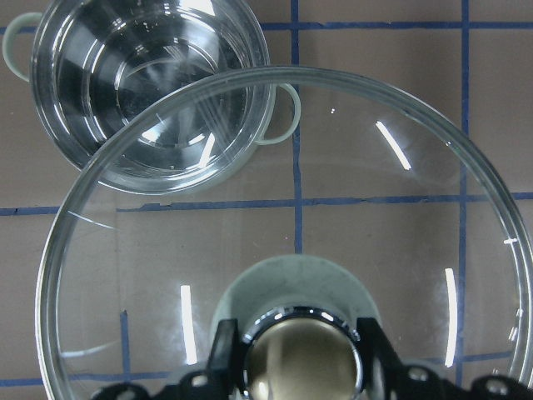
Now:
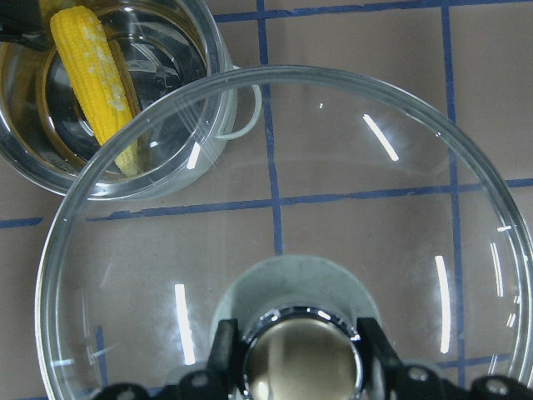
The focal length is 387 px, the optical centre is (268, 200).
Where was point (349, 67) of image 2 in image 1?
[373, 79]
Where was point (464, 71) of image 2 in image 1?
[479, 90]
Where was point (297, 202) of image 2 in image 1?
[318, 203]
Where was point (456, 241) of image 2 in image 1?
[462, 247]
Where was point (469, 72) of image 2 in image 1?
[483, 91]
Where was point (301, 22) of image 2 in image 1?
[331, 35]
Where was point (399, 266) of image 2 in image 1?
[408, 267]
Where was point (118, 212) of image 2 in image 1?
[149, 205]
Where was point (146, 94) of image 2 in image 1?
hidden
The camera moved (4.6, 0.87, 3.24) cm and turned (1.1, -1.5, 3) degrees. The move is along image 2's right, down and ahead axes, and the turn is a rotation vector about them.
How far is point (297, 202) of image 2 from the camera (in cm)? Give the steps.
Same point in image 1: (318, 203)
Lens distortion: small
Without the rotation = (318, 203) rotated by (-1.1, 1.5, -3) degrees = (329, 208)
Shift in x = 329 − 297 = 32 px
Pixels from centre = 329 − 268 = 61 px
Depth = (focal length × move right − pixels from centre × move ahead) / shift = (387 × 4.6 − 61 × 3.24) / 32 = (1780.2 − 197.64) / 32 = 1582.56 / 32 = 49.5 cm
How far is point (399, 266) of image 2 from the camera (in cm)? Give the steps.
Same point in image 1: (408, 267)
Lens distortion: small
Without the rotation = (408, 267) rotated by (-1.1, 1.5, -3) degrees = (424, 268)
Shift in x = 424 − 399 = 25 px
Pixels from centre = 424 − 268 = 156 px
Depth = (focal length × move right − pixels from centre × move ahead) / shift = (387 × 4.6 − 156 × 3.24) / 25 = (1780.2 − 505.44) / 25 = 1274.76 / 25 = 51.0 cm
